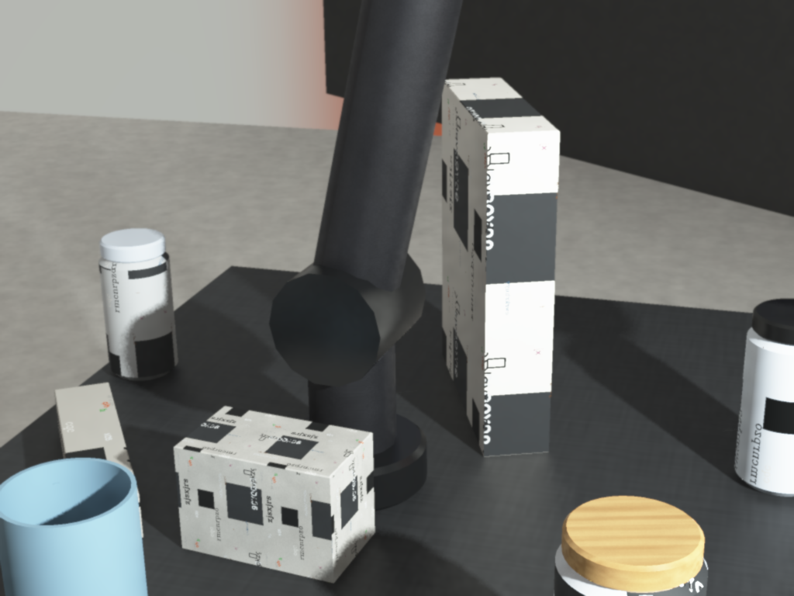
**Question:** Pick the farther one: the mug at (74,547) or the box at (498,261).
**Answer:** The box.

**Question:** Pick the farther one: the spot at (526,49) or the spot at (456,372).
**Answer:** The spot at (526,49).

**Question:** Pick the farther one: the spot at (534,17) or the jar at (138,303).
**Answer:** The spot at (534,17).

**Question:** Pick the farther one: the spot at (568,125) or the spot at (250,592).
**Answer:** The spot at (568,125).

